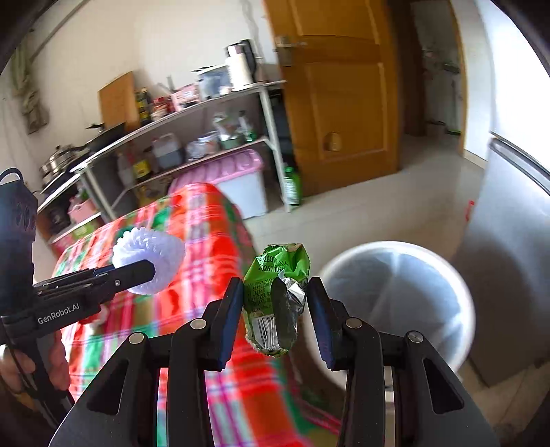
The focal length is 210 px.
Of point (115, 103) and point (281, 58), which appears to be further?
point (115, 103)

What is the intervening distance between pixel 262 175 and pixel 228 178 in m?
0.179

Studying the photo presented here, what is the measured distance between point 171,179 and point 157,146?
0.260 metres

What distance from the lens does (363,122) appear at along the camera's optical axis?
3.597 feet

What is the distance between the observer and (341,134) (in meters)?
1.123

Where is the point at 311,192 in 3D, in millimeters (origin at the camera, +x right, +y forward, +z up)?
(238, 1313, 247)

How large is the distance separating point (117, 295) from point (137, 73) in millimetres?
1432

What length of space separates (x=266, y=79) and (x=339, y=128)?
57.9 cm

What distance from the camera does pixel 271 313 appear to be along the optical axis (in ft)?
0.327

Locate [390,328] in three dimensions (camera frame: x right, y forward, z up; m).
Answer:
(0.231, 0.340, -0.194)

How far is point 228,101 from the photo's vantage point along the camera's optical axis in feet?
3.290

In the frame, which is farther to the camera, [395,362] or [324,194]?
[324,194]

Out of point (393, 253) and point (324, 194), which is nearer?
point (393, 253)

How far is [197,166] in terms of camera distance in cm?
127.3

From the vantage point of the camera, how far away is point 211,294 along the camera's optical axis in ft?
0.819

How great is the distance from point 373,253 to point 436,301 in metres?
0.145

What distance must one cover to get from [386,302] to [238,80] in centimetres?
96.8

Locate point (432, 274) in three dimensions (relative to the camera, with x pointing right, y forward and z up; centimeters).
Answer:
(25.6, 26.4, -6.9)

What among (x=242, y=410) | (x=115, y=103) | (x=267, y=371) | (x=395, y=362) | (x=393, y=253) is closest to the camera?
(x=395, y=362)

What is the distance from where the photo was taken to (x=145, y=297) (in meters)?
0.262

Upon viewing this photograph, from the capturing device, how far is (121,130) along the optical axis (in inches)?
33.66

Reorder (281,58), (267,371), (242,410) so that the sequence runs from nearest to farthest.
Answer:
1. (242,410)
2. (267,371)
3. (281,58)

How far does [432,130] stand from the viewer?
6.535 ft
